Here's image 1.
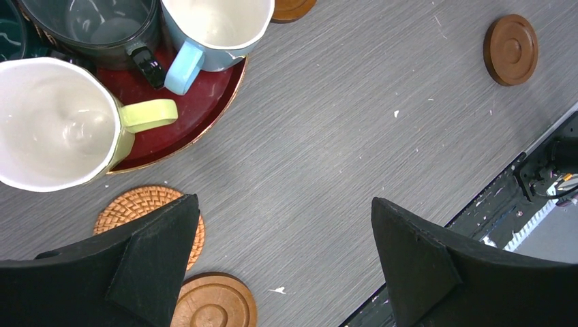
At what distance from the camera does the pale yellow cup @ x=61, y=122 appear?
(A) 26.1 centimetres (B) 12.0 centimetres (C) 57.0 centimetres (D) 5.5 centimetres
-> (A)
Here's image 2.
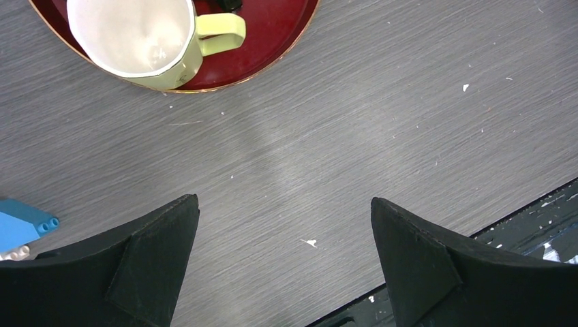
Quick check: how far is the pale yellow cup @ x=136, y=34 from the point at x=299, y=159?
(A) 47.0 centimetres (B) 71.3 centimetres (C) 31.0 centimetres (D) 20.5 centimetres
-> (D)
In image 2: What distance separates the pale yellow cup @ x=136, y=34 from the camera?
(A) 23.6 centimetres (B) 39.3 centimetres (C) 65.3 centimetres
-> (A)
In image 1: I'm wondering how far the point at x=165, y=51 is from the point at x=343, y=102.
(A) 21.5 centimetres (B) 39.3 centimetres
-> (A)
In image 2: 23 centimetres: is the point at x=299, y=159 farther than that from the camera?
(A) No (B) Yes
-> (B)
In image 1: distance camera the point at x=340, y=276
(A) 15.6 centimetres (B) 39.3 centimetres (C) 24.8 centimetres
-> (B)
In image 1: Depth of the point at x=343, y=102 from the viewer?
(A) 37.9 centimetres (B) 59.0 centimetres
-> (A)
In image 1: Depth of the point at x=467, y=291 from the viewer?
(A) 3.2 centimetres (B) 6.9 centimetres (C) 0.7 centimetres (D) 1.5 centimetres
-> (B)
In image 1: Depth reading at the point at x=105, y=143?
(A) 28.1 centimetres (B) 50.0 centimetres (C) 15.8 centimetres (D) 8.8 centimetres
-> (A)
